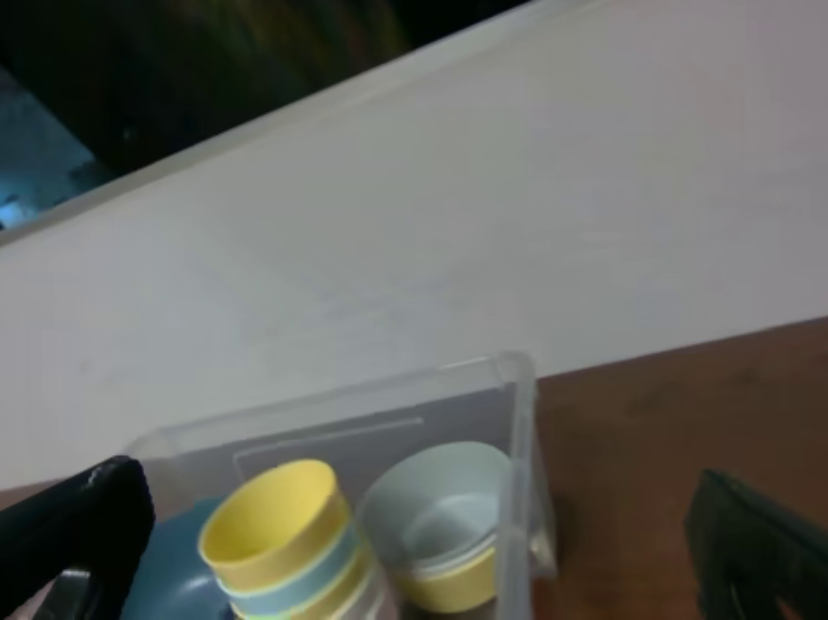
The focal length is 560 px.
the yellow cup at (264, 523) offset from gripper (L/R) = Left 82 millimetres
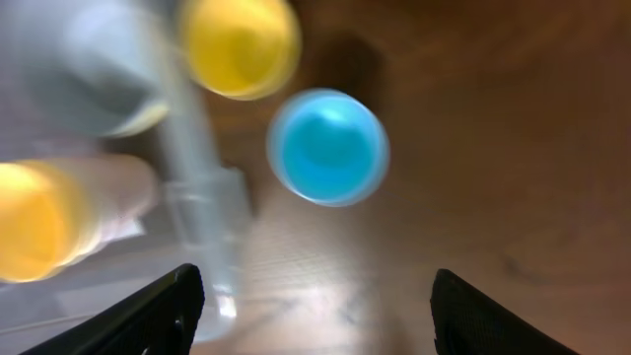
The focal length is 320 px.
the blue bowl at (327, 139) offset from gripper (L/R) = Right 12 millimetres
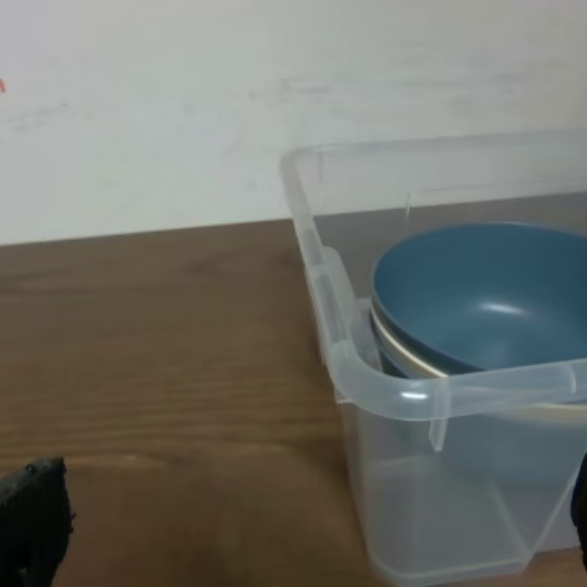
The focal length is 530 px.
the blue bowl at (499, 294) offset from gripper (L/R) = Right 126 millimetres
